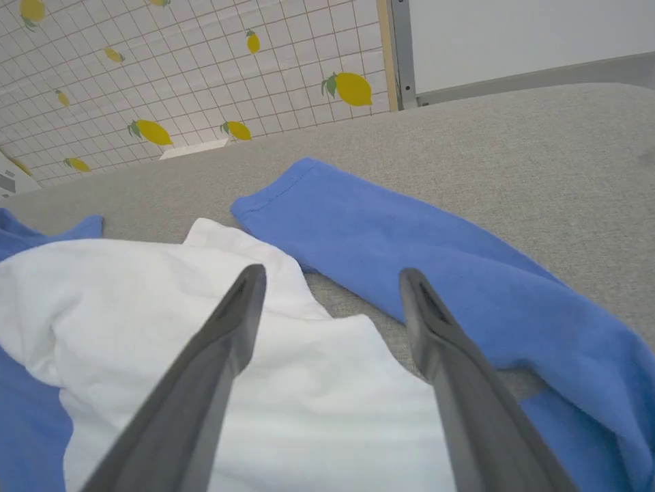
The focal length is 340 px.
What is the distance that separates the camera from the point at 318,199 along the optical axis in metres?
0.28

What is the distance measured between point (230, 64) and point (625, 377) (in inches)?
36.02

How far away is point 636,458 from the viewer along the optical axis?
0.12 m

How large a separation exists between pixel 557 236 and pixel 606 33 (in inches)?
40.52

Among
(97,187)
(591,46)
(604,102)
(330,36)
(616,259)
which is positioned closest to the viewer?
(616,259)

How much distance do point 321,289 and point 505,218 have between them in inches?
5.16

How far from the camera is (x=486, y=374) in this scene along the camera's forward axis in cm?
7.3

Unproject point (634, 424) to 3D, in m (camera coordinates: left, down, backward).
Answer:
(-0.123, 0.071, -0.131)

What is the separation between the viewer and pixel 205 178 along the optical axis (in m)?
0.37

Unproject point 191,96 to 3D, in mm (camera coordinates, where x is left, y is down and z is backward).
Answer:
(361, -400, -884)

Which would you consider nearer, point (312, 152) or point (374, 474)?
point (374, 474)

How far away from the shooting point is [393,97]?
0.83 metres

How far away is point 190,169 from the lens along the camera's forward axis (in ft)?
1.30

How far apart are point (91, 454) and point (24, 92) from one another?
1172 mm

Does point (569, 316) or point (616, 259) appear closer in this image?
point (569, 316)

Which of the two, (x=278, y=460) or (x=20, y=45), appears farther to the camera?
(x=20, y=45)

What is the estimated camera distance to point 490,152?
0.919 ft

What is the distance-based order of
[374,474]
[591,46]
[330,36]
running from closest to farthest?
[374,474] → [330,36] → [591,46]

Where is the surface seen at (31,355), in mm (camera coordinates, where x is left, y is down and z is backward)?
(172, 64, -188)

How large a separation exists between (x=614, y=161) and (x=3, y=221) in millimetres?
463

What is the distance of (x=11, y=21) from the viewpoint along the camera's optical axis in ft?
2.51

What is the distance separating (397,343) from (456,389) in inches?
4.58

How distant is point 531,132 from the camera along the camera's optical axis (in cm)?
28.6
